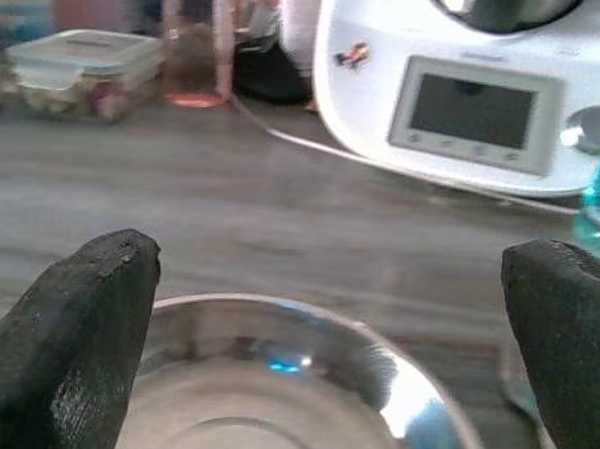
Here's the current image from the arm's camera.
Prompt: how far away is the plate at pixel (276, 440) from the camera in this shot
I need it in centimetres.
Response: roughly 20.7 centimetres

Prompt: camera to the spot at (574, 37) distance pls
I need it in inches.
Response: roughly 17.4 inches

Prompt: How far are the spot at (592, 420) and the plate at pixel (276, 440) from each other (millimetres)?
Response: roughly 154 millimetres

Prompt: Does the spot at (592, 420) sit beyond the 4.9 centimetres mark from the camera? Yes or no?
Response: yes

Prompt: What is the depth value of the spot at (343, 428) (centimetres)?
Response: roughly 21.6 centimetres

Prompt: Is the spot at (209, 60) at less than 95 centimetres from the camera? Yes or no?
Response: yes

